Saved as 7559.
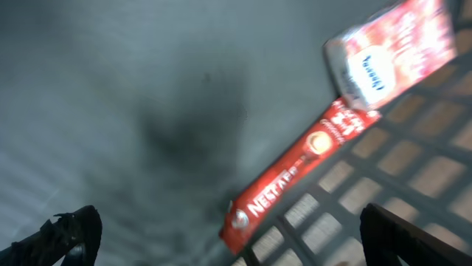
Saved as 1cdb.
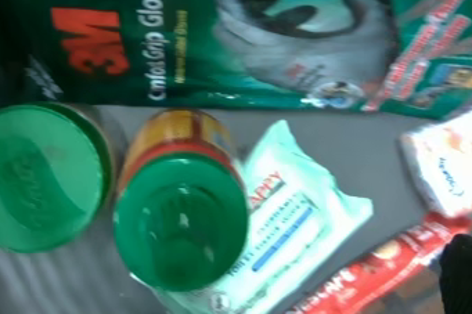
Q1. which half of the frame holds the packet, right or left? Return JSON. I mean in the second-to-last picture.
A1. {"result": "right"}

